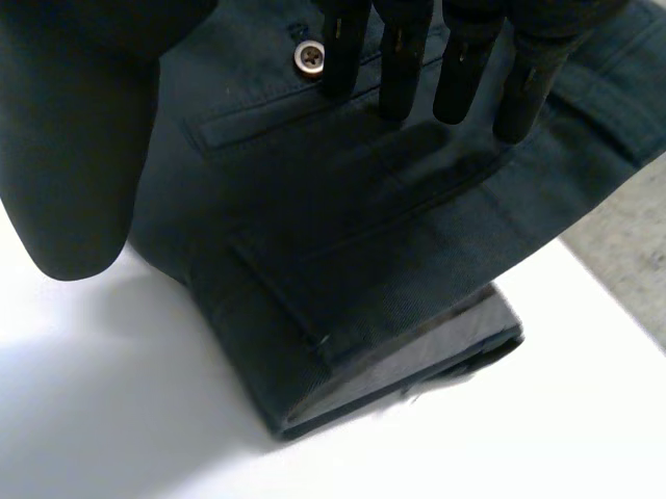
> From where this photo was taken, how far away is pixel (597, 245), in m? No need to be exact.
About 0.59 meters.
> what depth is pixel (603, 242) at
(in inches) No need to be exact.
About 23 inches.
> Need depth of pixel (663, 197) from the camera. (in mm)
About 536 millimeters.
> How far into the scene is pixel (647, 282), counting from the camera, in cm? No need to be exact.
About 55 centimeters.
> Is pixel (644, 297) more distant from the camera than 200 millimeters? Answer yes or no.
Yes.
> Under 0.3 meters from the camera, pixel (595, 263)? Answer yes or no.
No.
